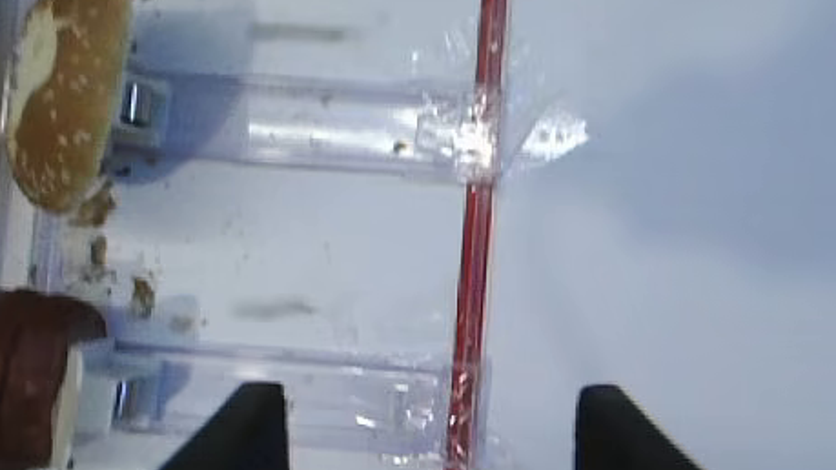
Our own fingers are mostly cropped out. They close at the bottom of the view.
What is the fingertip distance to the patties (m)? approx. 0.218 m
